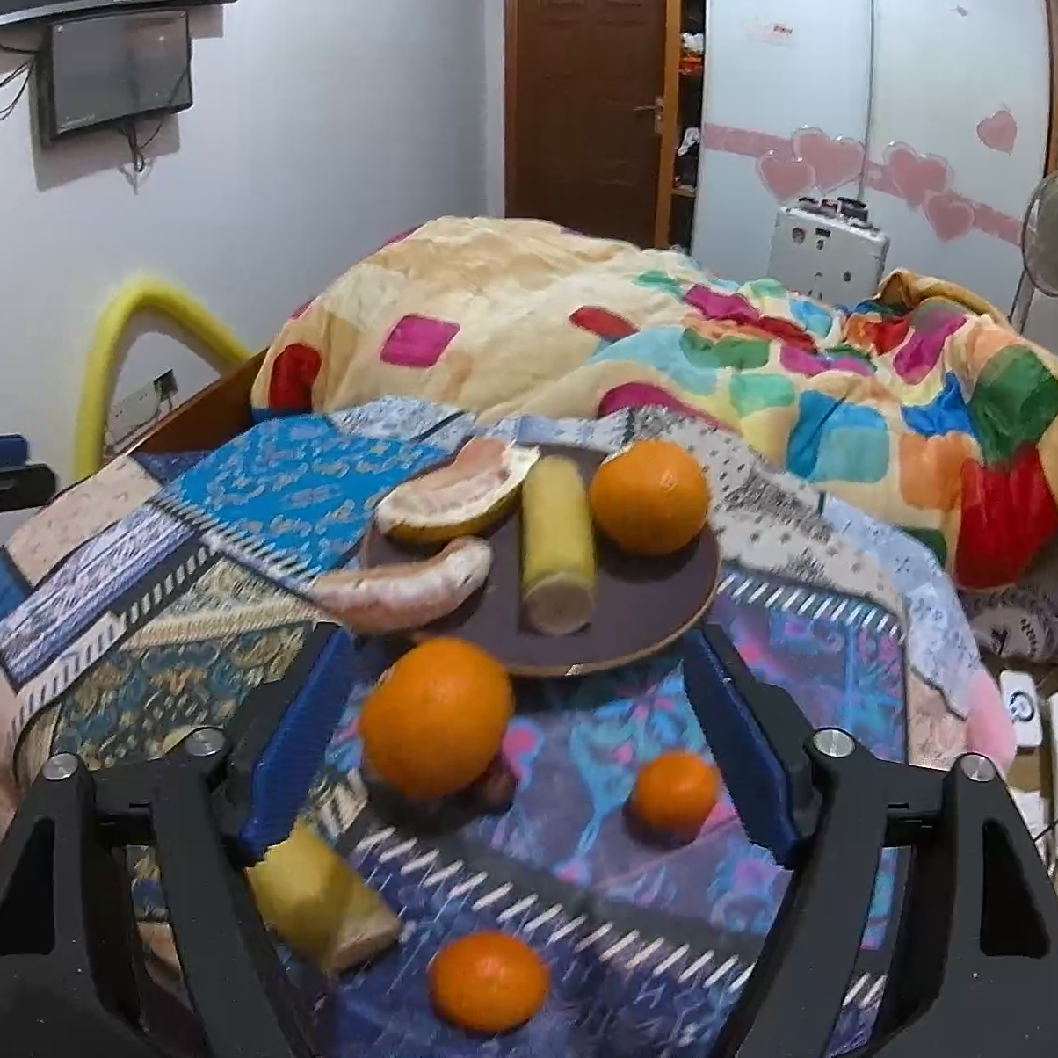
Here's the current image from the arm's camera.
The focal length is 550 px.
- How much jaw opening does the large orange at (650, 496) require (centimetres)? Format: JSON
- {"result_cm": 6.3}
- How far is the large orange at (650, 496) from me, looking through this camera (centimetres)? Format: JSON
- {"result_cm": 27.3}
- Tell me which of the dark round plate and the blanket at (460, 298) is more distant from the lens. Format: JSON
- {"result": "blanket"}
